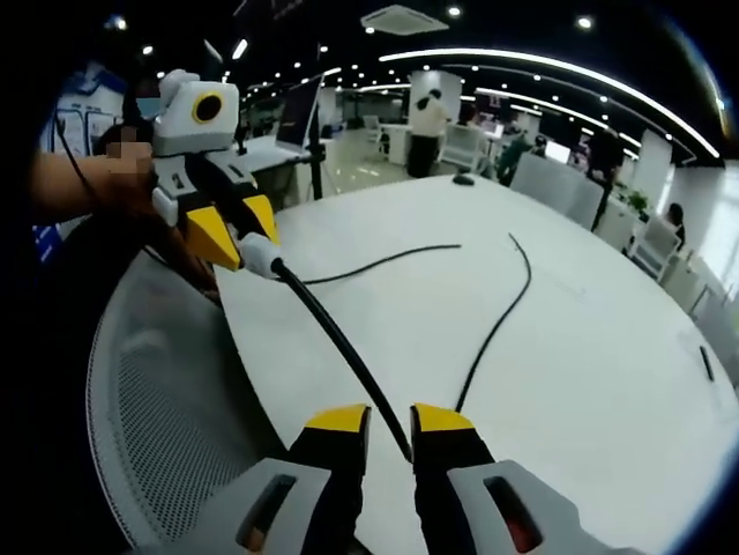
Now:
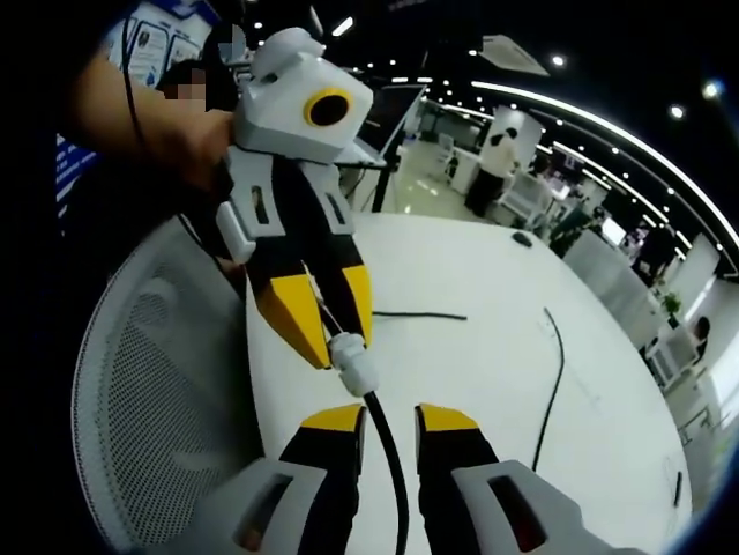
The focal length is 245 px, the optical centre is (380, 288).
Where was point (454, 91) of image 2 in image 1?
[365, 73]
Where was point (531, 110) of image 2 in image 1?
[444, 66]
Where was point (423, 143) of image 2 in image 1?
[351, 131]
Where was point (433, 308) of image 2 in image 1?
[386, 257]
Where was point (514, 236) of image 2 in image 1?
[454, 180]
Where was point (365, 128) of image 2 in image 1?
[283, 131]
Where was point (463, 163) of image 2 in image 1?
[394, 136]
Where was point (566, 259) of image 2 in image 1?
[513, 186]
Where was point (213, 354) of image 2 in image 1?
[203, 354]
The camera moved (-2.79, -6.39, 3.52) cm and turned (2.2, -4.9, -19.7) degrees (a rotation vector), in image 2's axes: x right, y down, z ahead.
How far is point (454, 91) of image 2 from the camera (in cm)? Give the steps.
In image 1: (365, 73)
Lens distortion: too large to triangulate
Estimated depth ≈ 447.1 cm
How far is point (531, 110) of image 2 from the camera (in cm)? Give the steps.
In image 1: (444, 66)
Lens distortion: too large to triangulate
Estimated depth ≈ 367.5 cm
